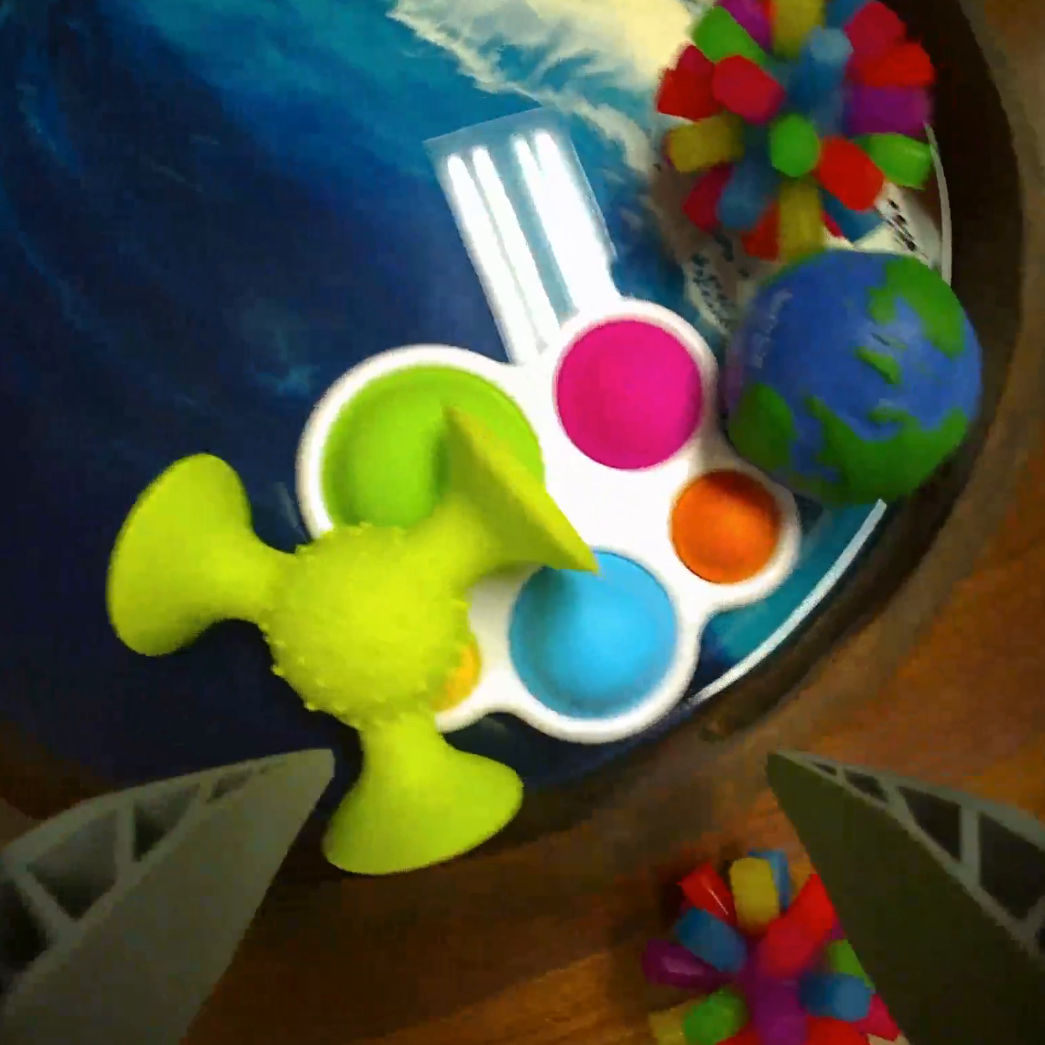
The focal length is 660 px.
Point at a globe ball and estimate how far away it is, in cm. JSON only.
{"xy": [853, 376], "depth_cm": 14.0}
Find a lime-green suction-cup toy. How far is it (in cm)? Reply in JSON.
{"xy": [339, 604], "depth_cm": 13.5}
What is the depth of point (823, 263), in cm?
14.7
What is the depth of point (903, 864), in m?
0.075
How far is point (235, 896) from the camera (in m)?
0.085
